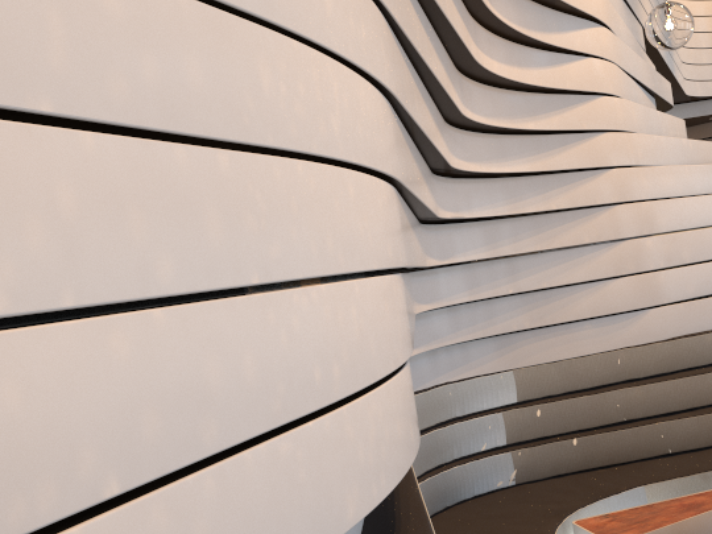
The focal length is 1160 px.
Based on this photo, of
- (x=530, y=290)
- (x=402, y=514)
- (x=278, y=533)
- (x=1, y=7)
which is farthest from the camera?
(x=530, y=290)

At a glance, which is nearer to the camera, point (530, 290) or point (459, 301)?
point (459, 301)

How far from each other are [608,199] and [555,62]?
78 cm

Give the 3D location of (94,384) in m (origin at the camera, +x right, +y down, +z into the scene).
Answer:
(-0.24, 0.11, 1.08)

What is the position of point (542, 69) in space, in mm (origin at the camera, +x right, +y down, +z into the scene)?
(833, -881, 5216)

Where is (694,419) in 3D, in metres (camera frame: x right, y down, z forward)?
(1.63, 0.74, 5.59)

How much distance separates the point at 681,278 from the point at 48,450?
5367 mm

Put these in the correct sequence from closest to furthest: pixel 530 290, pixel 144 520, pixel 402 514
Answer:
pixel 144 520 < pixel 402 514 < pixel 530 290

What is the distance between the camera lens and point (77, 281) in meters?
1.07

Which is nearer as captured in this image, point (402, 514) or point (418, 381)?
point (402, 514)

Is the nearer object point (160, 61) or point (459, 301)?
point (160, 61)

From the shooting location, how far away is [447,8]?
351 cm

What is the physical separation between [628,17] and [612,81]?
5.00 ft

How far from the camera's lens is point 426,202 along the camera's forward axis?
3.53m

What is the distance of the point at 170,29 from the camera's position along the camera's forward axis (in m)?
1.33

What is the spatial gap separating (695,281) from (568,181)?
3.39ft

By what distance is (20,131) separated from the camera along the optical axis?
1.03 metres

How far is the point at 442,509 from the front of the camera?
5060 mm

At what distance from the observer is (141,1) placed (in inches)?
50.2

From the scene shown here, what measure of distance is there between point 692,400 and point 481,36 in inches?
90.6

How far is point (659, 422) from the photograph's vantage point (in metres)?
5.56

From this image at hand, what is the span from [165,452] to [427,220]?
11.7 feet

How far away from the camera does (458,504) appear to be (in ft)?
17.0
